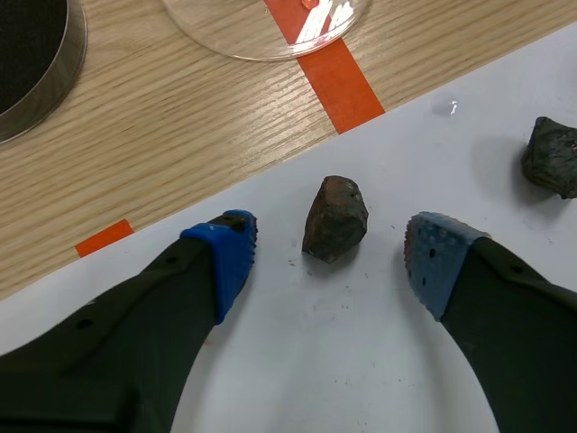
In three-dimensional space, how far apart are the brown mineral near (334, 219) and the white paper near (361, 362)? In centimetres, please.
around 5 centimetres
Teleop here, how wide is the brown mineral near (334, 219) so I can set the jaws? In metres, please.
around 0.02 metres
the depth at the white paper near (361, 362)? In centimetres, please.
around 12 centimetres
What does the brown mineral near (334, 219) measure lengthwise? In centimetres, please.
around 3 centimetres
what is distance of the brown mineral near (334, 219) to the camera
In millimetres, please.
around 107 millimetres
